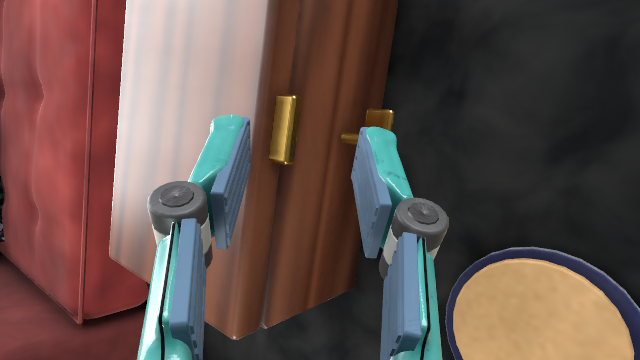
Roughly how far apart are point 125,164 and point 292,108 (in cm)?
13.1

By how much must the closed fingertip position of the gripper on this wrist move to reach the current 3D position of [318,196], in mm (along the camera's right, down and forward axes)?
(5, 13, 65)

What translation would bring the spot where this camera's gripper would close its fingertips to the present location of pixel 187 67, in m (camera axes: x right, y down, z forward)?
(-0.061, -0.053, 0.053)

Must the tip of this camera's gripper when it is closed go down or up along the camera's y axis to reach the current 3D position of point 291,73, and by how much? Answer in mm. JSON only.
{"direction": "up", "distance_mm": 45}

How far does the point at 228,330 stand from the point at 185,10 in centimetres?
15.8

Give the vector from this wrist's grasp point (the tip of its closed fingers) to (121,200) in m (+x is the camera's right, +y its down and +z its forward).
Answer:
(-0.118, 0.017, 0.098)

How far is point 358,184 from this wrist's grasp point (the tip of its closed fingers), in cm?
2.1

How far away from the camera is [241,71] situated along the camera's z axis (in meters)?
0.165

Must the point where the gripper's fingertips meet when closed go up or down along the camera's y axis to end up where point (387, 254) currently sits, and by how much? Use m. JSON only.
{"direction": "down", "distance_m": 0.026}

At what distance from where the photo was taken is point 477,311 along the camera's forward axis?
195mm

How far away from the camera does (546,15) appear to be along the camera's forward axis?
18.4 centimetres

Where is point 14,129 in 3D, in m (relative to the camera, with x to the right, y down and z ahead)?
(-0.555, -0.092, 0.682)

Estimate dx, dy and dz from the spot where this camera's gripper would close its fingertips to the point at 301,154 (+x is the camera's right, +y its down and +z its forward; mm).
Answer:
(-3, -9, 48)

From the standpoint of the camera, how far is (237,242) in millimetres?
169

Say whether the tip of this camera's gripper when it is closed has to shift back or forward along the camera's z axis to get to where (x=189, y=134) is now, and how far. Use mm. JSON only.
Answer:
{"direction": "forward", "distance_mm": 53}

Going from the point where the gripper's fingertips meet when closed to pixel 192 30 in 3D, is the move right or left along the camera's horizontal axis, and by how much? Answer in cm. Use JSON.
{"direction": "left", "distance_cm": 5.7}

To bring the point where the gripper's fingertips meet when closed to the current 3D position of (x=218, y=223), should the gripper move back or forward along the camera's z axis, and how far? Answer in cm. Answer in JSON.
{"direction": "back", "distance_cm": 2.5}

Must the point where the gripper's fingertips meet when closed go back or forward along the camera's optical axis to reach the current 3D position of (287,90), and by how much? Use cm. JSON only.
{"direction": "forward", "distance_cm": 3.2}

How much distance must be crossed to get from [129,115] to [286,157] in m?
0.124

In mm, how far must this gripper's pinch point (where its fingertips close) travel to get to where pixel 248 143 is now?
22
